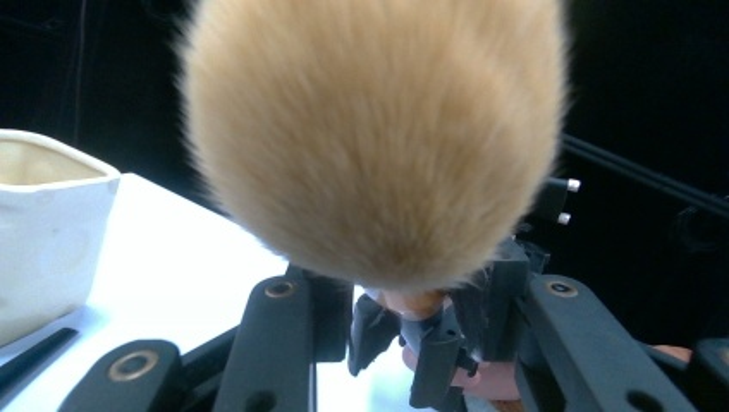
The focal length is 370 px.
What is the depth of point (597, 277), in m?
0.954
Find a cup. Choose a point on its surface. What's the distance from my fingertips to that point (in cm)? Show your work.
Where the fingertips would meet: at (396, 231), depth ≈ 11.4 cm
Cup: at (59, 184), depth ≈ 20.8 cm
Forward = object depth - fingertip depth = 20.8 - 11.4 = 9.4 cm
Right of the fingertips ≈ -18.1 cm
Down from the fingertips ≈ -2.0 cm
Straight-line distance = √(forward² + right² + down²) = √(9.4² + (-18.1)² + (-2.0)²) = 20.5 cm
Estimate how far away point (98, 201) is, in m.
0.238
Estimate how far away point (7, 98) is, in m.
0.972
